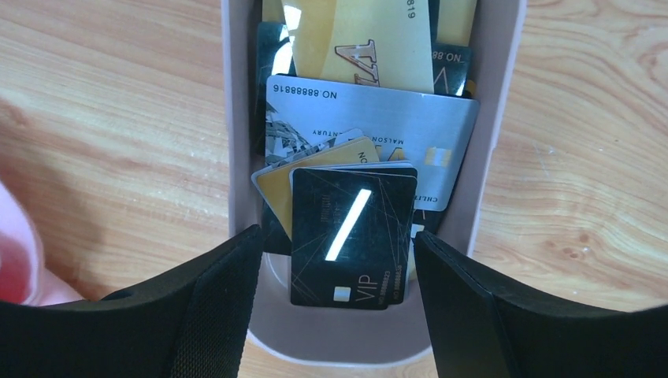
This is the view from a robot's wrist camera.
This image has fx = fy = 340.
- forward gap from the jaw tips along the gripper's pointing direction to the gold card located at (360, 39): 1.9 inches
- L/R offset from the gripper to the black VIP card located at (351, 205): right by 0.2 inches
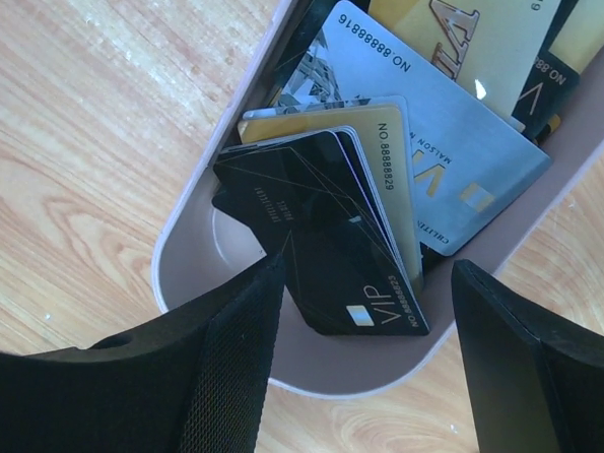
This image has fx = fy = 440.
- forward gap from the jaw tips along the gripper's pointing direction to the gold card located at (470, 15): 1.9 inches
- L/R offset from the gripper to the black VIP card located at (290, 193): left by 1.0 inches
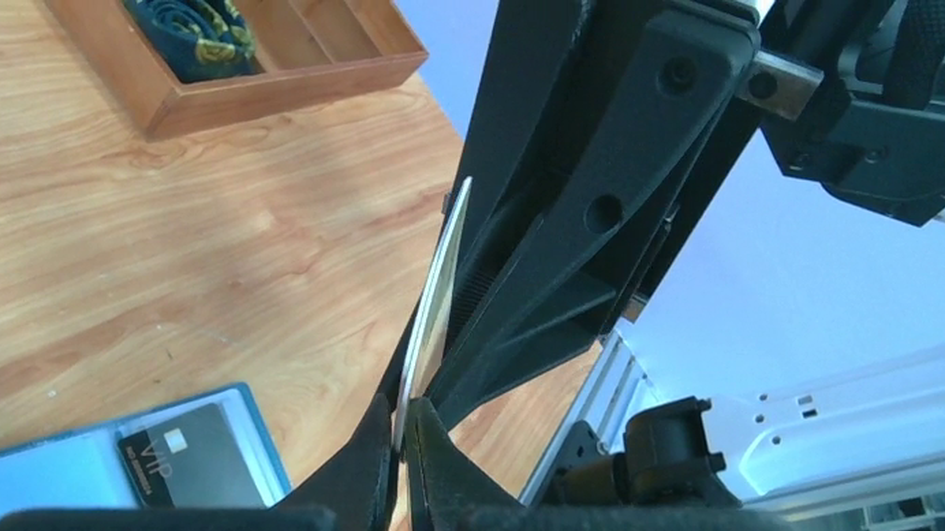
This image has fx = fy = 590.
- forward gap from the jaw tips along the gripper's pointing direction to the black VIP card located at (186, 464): 2.2 inches
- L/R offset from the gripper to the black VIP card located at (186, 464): left by 4.4 inches
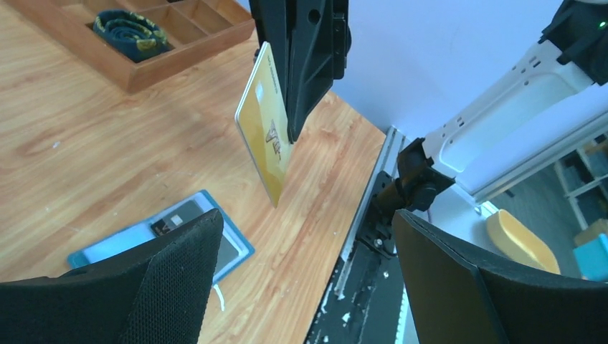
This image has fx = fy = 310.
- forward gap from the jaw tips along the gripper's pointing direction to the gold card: 1.5 inches
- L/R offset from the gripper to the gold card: left by 1.0 inches
